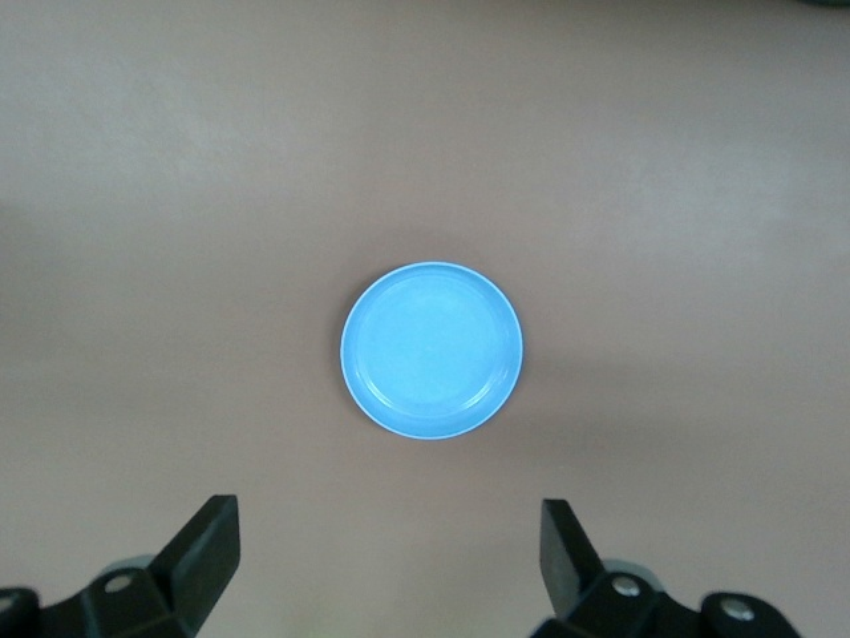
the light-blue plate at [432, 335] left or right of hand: Right
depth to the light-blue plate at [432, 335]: 57.1 centimetres
